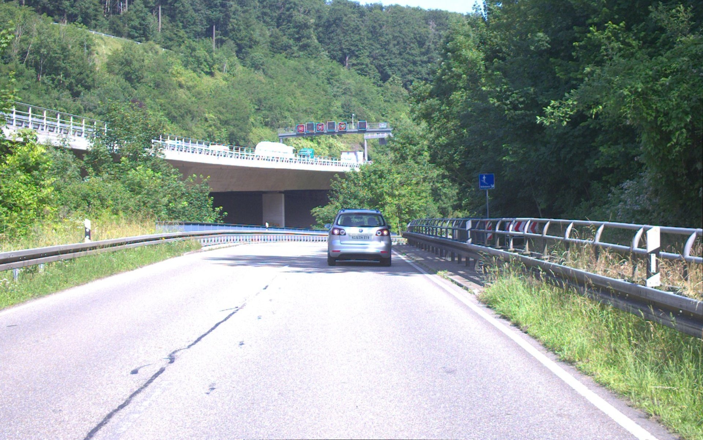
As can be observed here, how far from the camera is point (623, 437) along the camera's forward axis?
8.55 meters

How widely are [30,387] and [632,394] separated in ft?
16.5

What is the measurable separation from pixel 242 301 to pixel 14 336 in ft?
19.9

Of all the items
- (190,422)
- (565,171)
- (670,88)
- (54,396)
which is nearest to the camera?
(190,422)

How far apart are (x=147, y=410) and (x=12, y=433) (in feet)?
3.80

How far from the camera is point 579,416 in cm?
940

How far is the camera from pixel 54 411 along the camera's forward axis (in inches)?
368

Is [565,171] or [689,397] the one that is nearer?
[689,397]

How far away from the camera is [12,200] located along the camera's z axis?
118 feet

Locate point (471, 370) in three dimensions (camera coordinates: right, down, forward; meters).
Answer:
(1.16, 1.46, 11.94)

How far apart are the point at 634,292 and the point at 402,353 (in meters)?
2.52

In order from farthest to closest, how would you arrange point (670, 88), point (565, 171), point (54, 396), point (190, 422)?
point (565, 171) → point (670, 88) → point (54, 396) → point (190, 422)

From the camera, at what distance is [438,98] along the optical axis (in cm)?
7802

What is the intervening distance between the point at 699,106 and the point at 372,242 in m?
13.2

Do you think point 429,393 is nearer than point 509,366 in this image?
Yes

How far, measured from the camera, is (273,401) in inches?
389

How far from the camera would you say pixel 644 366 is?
10.9m

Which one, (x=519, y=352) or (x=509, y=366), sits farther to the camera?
(x=519, y=352)

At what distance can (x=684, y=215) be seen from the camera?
2423cm

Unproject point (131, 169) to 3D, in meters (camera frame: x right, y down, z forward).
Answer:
(-9.87, -2.07, 56.88)

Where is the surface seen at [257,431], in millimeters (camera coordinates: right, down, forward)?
(-639, 1487, 8702)

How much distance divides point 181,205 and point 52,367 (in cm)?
4386

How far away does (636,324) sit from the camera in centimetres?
1265
